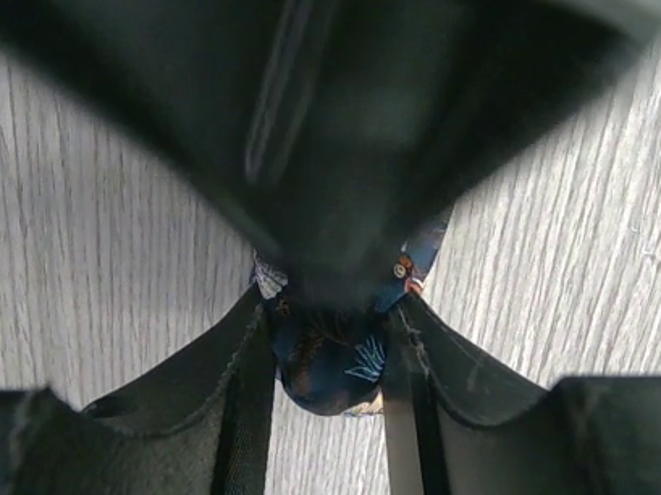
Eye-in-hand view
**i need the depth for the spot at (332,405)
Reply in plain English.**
Around 12.8 centimeters.

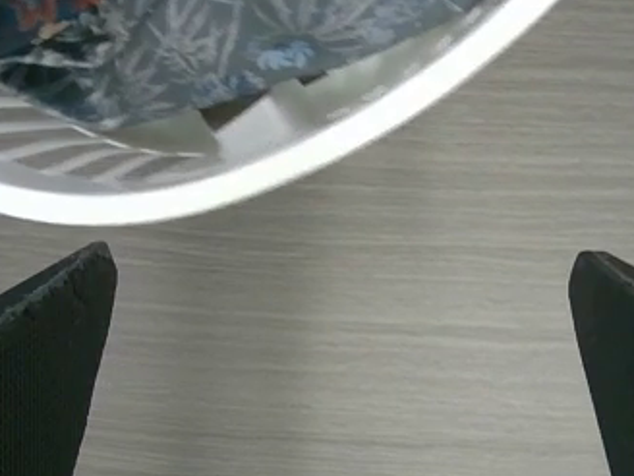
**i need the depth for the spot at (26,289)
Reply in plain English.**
Around 12.3 centimeters.

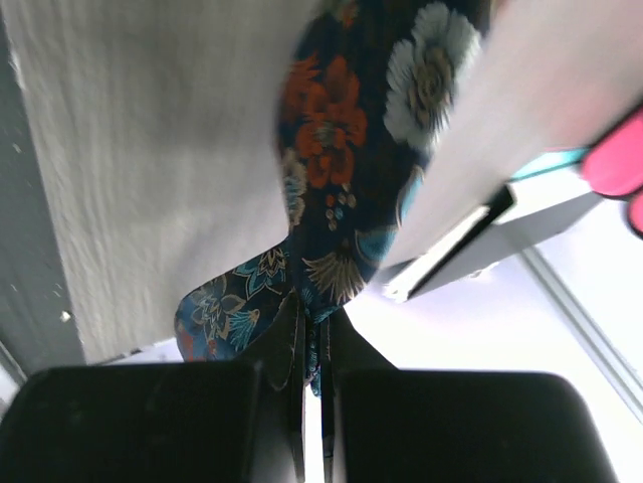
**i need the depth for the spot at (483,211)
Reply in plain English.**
Around 40.9 centimeters.

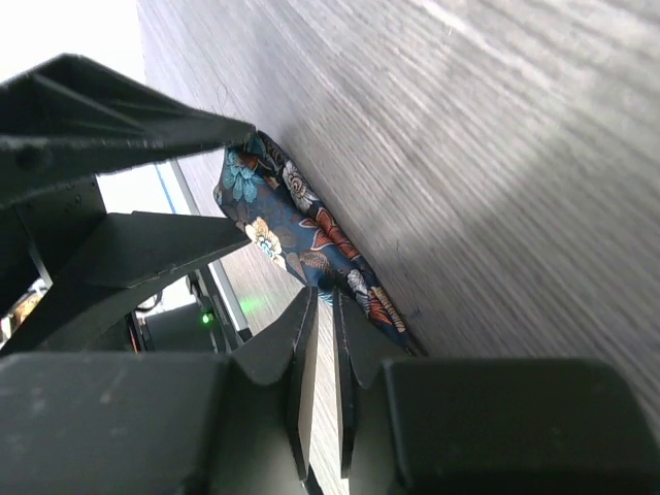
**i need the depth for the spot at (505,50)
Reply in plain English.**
Around 7.6 centimeters.

